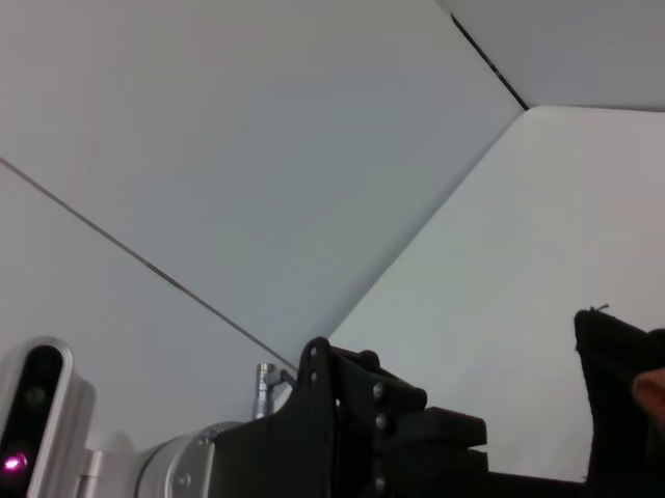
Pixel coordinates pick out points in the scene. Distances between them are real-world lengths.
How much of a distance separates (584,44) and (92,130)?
42.6cm

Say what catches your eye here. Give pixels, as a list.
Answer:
- bag (618, 394)

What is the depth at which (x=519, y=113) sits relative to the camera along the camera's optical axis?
704mm

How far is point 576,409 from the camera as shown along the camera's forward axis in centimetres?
40.0

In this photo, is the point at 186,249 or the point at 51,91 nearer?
the point at 51,91

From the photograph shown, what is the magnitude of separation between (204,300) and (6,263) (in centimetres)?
18.1

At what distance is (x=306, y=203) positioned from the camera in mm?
654

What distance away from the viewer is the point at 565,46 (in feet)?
1.77

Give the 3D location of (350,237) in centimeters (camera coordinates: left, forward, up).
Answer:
(-1.2, 68.4, 1.5)

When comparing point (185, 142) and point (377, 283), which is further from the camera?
point (377, 283)

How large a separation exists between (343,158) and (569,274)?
0.27 m

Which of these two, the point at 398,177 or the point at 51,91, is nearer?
the point at 51,91

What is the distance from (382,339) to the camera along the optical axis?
2.001ft

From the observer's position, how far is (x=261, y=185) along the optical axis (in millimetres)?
632

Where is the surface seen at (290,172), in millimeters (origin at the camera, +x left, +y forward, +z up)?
(50, 638, 79)

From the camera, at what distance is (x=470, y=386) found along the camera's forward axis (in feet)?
1.59

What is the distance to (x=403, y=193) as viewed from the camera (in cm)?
69.0

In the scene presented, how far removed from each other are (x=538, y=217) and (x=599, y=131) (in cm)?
9.8
